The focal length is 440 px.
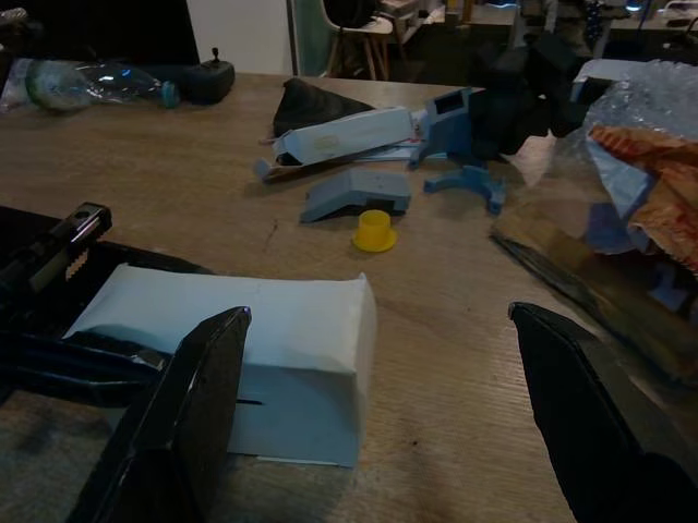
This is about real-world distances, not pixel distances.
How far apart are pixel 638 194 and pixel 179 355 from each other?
0.798 feet

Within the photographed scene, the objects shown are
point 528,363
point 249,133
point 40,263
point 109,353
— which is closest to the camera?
point 528,363

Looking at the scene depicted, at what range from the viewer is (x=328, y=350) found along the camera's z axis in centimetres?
14.0

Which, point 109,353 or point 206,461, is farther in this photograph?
point 109,353

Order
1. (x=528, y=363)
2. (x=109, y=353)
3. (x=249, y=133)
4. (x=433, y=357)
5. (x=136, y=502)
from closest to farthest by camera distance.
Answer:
(x=136, y=502) < (x=528, y=363) < (x=109, y=353) < (x=433, y=357) < (x=249, y=133)

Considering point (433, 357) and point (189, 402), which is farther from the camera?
point (433, 357)

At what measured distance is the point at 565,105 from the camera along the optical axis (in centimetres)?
33.3

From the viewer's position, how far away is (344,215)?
1.077ft

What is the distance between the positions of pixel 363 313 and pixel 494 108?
0.234 metres

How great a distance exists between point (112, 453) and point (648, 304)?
0.245 meters

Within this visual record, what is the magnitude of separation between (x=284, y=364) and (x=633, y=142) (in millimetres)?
228

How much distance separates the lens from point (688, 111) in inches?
12.29

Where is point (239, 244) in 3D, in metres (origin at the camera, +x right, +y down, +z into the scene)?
(-0.078, -0.008, 0.305)

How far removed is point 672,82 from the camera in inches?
13.76

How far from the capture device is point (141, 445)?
0.063m

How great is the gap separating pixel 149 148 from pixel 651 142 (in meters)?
0.432

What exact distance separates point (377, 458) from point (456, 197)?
217 millimetres

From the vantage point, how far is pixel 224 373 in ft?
0.289

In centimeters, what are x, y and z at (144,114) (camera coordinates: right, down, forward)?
(-25.3, -17.3, 53.4)

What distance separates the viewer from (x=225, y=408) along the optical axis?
0.284 feet

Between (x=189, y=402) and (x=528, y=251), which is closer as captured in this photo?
(x=189, y=402)

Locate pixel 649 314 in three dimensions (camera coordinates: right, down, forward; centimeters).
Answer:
(14.8, 2.9, 21.7)

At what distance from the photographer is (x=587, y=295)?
236mm
